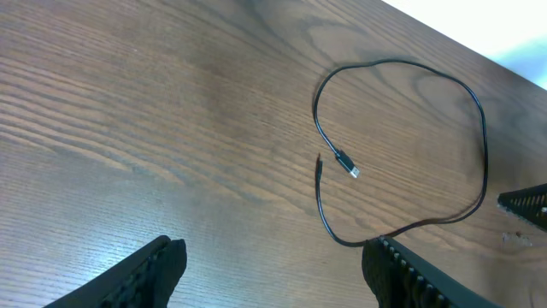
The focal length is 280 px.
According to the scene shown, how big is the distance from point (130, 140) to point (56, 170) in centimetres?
7.8

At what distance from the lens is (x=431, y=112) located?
1.497ft

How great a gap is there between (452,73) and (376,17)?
0.564ft

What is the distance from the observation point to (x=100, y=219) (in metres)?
0.300

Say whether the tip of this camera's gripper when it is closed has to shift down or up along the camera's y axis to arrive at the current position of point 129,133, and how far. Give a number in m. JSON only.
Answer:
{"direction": "up", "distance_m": 0.058}

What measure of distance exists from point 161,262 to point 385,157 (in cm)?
39.5

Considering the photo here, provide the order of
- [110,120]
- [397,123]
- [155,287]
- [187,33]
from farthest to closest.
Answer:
[397,123], [187,33], [110,120], [155,287]

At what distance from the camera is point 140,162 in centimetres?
31.6

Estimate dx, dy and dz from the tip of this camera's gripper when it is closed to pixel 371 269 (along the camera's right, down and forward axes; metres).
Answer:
(0.036, 0.008, 0.005)

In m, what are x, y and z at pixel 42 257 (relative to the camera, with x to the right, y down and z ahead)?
(-0.240, 0.107, 0.282)

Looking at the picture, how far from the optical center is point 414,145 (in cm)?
44.3

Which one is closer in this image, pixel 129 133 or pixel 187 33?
pixel 129 133

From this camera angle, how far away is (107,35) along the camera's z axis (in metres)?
0.313

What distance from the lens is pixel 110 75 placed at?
312 mm

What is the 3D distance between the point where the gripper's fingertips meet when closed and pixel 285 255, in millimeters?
287

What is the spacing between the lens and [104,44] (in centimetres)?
31.1

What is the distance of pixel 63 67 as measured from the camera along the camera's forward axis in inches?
11.71

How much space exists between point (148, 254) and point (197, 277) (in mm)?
283

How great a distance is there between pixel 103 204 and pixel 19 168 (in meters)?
0.086

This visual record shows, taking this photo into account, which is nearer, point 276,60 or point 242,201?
point 242,201

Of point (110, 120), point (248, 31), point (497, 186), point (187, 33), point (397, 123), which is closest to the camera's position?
point (110, 120)

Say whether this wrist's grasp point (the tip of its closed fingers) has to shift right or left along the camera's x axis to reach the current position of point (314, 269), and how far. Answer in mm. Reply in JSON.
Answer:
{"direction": "right", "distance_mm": 53}

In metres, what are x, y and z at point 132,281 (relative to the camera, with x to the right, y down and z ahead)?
(-0.036, 0.031, 0.068)

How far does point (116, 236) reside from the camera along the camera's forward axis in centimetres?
30.5

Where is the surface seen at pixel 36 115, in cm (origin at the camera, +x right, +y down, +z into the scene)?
(-25.1, -4.0, 28.7)

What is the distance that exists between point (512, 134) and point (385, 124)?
0.291 metres
